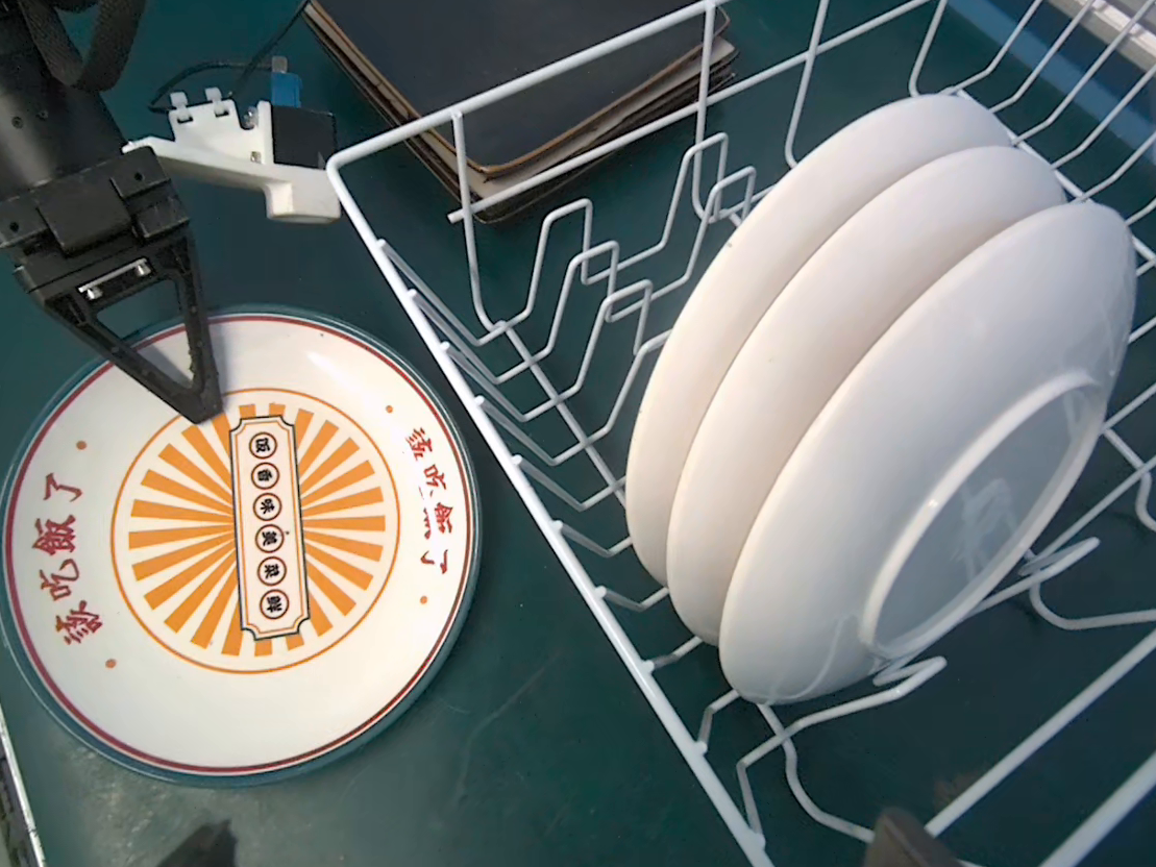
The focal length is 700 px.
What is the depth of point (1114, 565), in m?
0.35
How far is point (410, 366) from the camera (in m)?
0.36
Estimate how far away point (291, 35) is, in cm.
49.9
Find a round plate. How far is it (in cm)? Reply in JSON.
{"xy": [236, 568], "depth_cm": 33.6}
